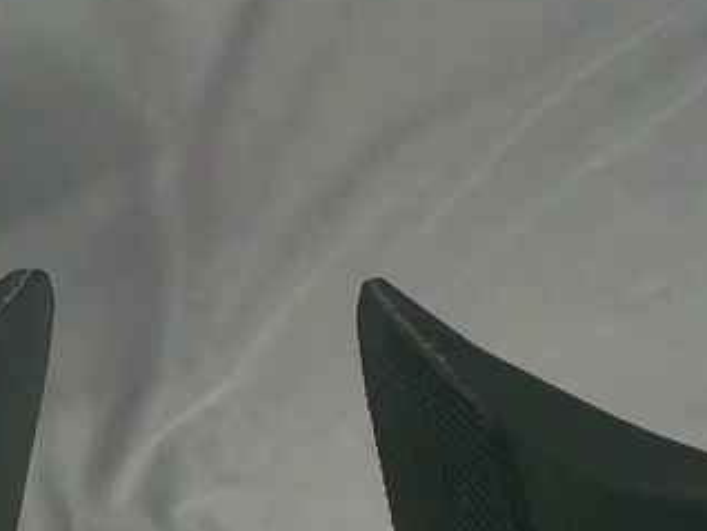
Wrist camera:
Work out how much farther pixel (201,63) lies from the camera than pixel (568,454) does.
A) 12.4 centimetres
B) 27.3 centimetres
A) 12.4 centimetres
Work out how much farther pixel (639,183) lies from the camera than pixel (221,283) does.
A) 5.3 centimetres
B) 3.3 centimetres
A) 5.3 centimetres
Along the viewing direction, how far away is pixel (485,292)?
A) 27.8 centimetres
B) 18.1 centimetres
A) 27.8 centimetres
At what distance from the camera does pixel (359,243) appear?
A) 16.4 centimetres
B) 7.1 centimetres
C) 10.8 centimetres
D) 24.9 centimetres
D) 24.9 centimetres
In this photo, does pixel (392,274) lie less than 50 centimetres from the point the shot was taken from?
A) Yes
B) No
A) Yes
